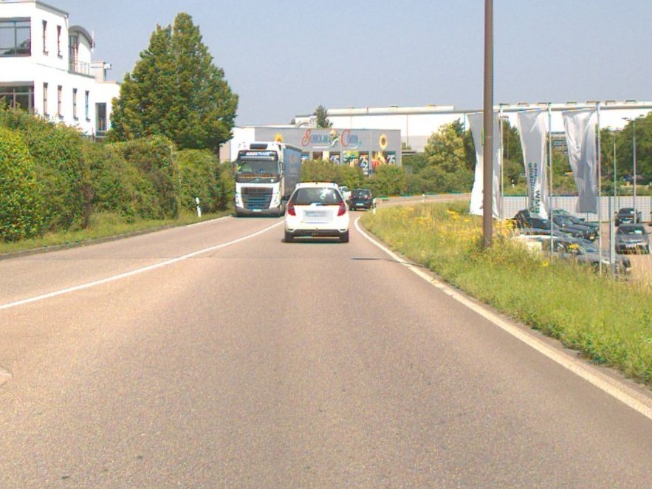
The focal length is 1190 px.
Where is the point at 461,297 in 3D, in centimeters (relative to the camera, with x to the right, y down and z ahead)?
(179, 67, 1603)

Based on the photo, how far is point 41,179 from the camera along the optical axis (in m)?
32.9

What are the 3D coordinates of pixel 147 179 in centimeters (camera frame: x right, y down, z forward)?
(-723, -252, 4781)

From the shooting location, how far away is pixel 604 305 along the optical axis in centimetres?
1306

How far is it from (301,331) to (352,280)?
22.6 ft

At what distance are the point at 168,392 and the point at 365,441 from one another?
2045 mm

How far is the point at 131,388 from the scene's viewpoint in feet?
28.3

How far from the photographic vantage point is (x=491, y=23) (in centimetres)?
1882

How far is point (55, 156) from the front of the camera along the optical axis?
112 feet

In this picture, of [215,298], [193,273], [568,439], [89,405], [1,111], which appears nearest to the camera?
[568,439]

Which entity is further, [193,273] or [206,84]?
[206,84]

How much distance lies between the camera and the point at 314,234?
3149cm

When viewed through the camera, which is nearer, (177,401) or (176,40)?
(177,401)

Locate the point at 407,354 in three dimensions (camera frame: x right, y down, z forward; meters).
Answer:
(0.71, 0.92, 10.68)

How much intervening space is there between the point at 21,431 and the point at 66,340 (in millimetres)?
4007

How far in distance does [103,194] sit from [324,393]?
3474 cm

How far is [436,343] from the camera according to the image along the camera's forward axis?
449 inches

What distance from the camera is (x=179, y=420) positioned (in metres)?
7.56

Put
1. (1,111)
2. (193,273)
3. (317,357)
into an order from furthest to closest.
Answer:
(1,111) > (193,273) > (317,357)

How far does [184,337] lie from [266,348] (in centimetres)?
100

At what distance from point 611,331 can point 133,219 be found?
110ft

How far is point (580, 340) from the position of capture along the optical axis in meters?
11.3

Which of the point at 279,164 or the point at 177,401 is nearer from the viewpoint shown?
the point at 177,401
